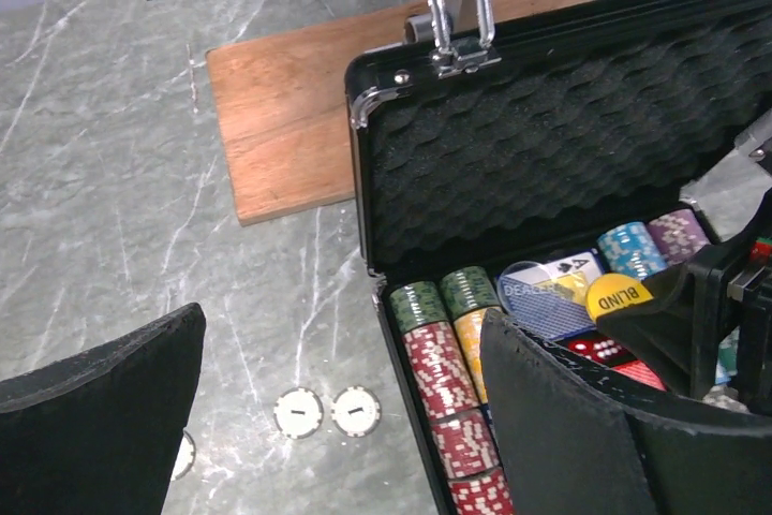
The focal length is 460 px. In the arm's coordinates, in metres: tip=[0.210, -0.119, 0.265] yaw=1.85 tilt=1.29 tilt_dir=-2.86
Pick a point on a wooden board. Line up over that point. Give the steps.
Wooden board: pixel (276, 72)
Going straight down, the gripper lands at: (353, 402)
Gap right in the image ≈ -0.089 m
Gap up in the image ≈ 0.342 m
Image right, in the arm's axes = (cos(yaw), sin(yaw)) = (cos(1.85), sin(1.85)) = (-0.276, 0.961)
Image up, in the arm's axes = (-sin(yaw), cos(yaw)) = (-0.961, -0.276)
Move = gap right × image right + gap up × image up = -0.089 × (-0.276, 0.961) + 0.342 × (-0.961, -0.276) = (-0.304, -0.180) m
New position = tip + move = (0.210, -0.119) + (-0.304, -0.180) = (-0.094, -0.299) m
Distance to move = √((-0.304)² + (-0.180)²) = 0.353 m
Lined up to begin with (within 0.02 m)? 0.353 ≥ 0.02, so no
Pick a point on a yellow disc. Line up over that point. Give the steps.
Yellow disc: pixel (617, 292)
Going straight down, the gripper lands at: (353, 402)
Gap right in the image ≈ 0.195 m
Gap up in the image ≈ 0.071 m
Image right, in the arm's axes = (cos(yaw), sin(yaw)) = (cos(1.85), sin(1.85)) = (-0.276, 0.961)
Image up, in the arm's axes = (-sin(yaw), cos(yaw)) = (-0.961, -0.276)
Move = gap right × image right + gap up × image up = 0.195 × (-0.276, 0.961) + 0.071 × (-0.961, -0.276) = (-0.122, 0.168) m
New position = tip + move = (0.210, -0.119) + (-0.122, 0.168) = (0.088, 0.049) m
Distance to move = √((-0.122)² + 0.168²) = 0.208 m
Lined up to begin with (within 0.02 m)? 0.208 ≥ 0.02, so no
